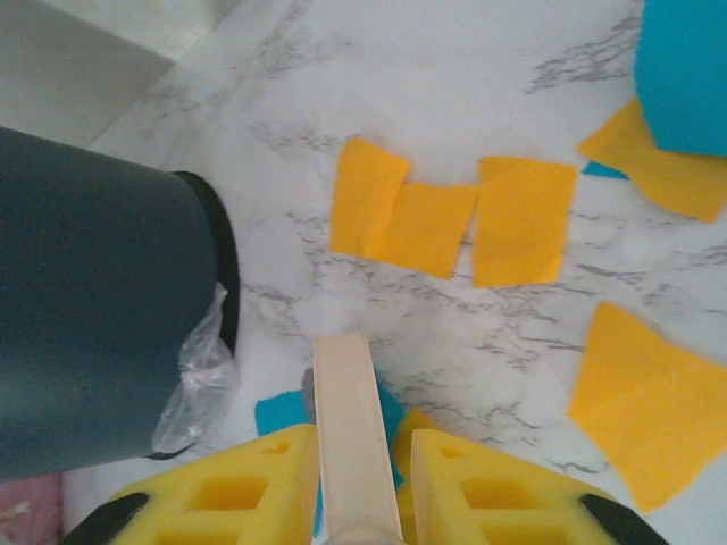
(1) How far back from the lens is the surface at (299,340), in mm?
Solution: 256
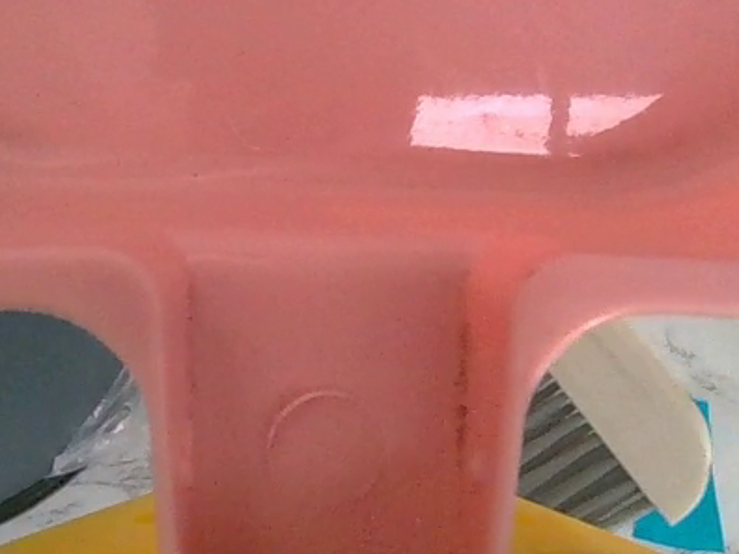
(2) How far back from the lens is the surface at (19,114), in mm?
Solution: 77
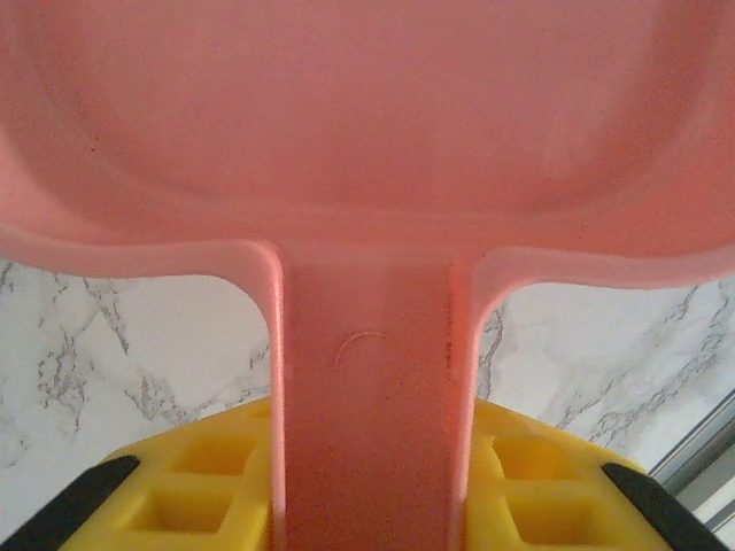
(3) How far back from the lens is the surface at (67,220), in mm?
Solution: 66
